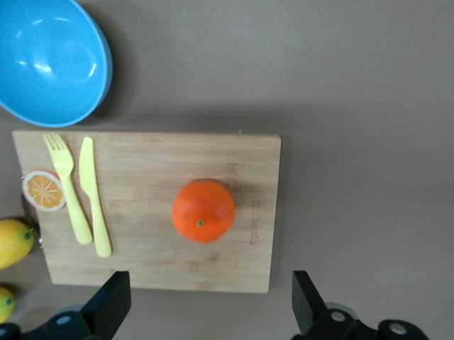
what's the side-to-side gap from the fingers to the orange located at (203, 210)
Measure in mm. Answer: Just about 19 mm left.
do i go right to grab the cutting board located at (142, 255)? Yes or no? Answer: no
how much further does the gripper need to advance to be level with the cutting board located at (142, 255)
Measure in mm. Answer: Roughly 223 mm ahead of the tips.
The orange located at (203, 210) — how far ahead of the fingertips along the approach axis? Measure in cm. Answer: 14.0 cm or so.
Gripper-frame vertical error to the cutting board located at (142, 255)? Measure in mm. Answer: It's 76 mm down.
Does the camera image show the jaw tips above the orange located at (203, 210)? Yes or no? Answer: No.
